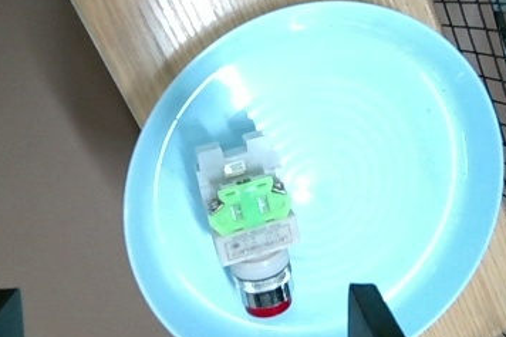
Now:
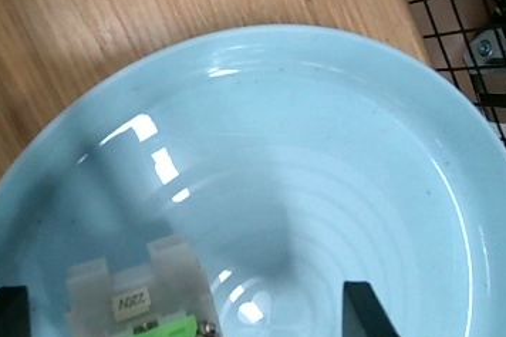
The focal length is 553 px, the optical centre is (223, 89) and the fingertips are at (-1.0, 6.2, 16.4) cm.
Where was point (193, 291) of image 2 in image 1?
[270, 163]
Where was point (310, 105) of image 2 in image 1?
[349, 50]
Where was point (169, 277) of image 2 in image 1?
[256, 155]
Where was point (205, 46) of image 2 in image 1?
[281, 14]
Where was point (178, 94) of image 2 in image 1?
[263, 43]
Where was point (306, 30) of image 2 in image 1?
[347, 3]
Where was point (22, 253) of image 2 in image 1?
[170, 137]
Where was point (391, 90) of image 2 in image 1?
[405, 41]
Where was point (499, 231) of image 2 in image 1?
[476, 139]
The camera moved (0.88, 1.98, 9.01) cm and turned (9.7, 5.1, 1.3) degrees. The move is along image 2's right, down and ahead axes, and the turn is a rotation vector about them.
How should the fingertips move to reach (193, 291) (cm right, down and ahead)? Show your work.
Match in image 1: (270, 163)
Lens distortion: small
With the camera's turn undone = (270, 163) rotated by (-9.7, -5.1, -1.3) degrees = (224, 260)
Shift in x = 224 - 193 = 31 px
Pixels from centre = 224 - 223 = 1 px
Depth = (focal length × move right - pixels from centre × move ahead) / shift = (553 × 0.88 - 1 × 9.01) / 31 = (486.64 - 9.01) / 31 = 477.63 / 31 = 15.4 cm
Right of the camera = (x - centre x) × depth / focal length = (193 - 223) × 15.4 / 553 = -0.8 cm
Down from the camera = (y - centre y) × depth / focal length = (291 - 89) × 15.4 / 553 = 5.6 cm
From the fingertips = (right, down, depth) - fingertips = (-0.8, 5.6, 15.4) - (-1.0, 6.2, 16.4) = (0.2, -0.6, -1.0) cm
If I closed now, would that point be between the fingertips? yes
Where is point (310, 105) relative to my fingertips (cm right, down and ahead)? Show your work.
Match in image 1: (349, 50)
Lens distortion: small
With the camera's turn undone = (349, 50) rotated by (-9.7, -5.1, -1.3) degrees = (298, 142)
Shift in y = 142 - 105 = 37 px
Pixels from centre = 142 - 89 = 53 px
Depth = (focal length × move down - pixels from centre × move ahead) / shift = (553 × 1.98 - 53 × 9.01) / 37 = (1094.94 - 477.53) / 37 = 617.41 / 37 = 16.7 cm
Right of the camera = (x - centre x) × depth / focal length = (310 - 223) × 16.7 / 553 = 2.6 cm
Down from the camera = (y - centre y) × depth / focal length = (105 - 89) × 16.7 / 553 = 0.5 cm
From the fingertips = (right, down, depth) - fingertips = (2.6, 0.5, 16.7) - (-1.0, 6.2, 16.4) = (3.6, -5.7, 0.3) cm
If I closed now, would that point be between the fingertips? no
